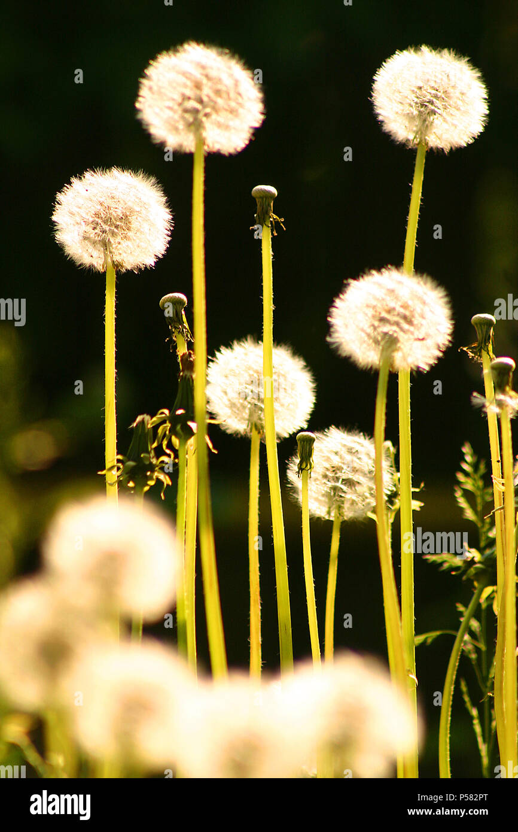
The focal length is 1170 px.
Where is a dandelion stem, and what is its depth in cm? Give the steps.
Pixel: (408, 466)
Edges: (413, 776), (418, 146)
Apparent size = √((418 − 413)² + (776 − 146)²) = 630 px
Physical size ≈ 27.9 cm
Distance from the camera = focal length × physical size ÷ apparent size = 1170 × 27.9 ÷ 630 = 51.8 cm
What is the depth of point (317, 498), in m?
0.59
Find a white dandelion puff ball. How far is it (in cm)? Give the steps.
Pixel: (353, 712)
Edges: (298, 664), (398, 754)
Apparent size = √((398 − 298)² + (754 − 664)²) = 135 px
Physical size ≈ 3.9 cm
Distance from the camera = focal length × physical size ÷ apparent size = 1170 × 3.9 ÷ 135 = 33.8 cm
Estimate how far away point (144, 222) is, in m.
0.55
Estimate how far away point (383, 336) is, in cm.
46.1
